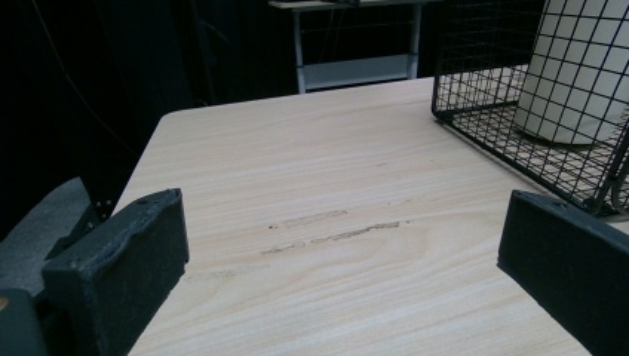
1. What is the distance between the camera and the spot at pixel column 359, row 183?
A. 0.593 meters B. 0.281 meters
B. 0.281 meters
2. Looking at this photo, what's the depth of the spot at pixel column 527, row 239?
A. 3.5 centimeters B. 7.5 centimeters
B. 7.5 centimeters
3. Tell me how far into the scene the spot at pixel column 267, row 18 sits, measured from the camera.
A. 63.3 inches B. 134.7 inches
A. 63.3 inches
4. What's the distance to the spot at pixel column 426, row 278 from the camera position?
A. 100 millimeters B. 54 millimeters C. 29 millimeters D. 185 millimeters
D. 185 millimeters
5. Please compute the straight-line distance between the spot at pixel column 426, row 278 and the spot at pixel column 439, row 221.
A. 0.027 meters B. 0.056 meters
B. 0.056 meters
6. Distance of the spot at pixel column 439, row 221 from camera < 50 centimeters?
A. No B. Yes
B. Yes
